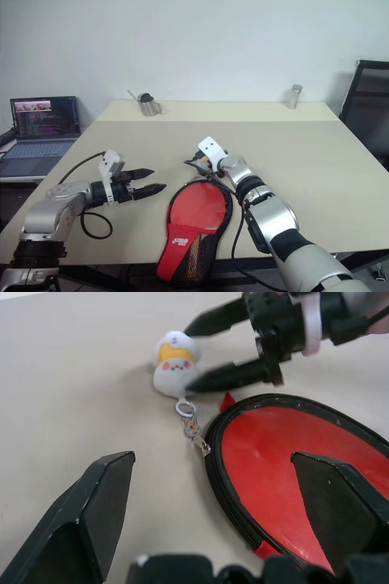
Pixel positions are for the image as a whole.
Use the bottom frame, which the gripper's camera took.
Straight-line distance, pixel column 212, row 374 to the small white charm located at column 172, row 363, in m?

0.047 meters

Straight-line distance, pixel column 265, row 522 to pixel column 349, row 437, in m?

0.142 meters

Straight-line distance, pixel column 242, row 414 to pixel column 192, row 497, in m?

0.096 meters

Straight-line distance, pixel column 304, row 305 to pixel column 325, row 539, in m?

0.169 meters

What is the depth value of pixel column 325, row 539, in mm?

78 millimeters

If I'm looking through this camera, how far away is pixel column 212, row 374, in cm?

22.2 centimeters

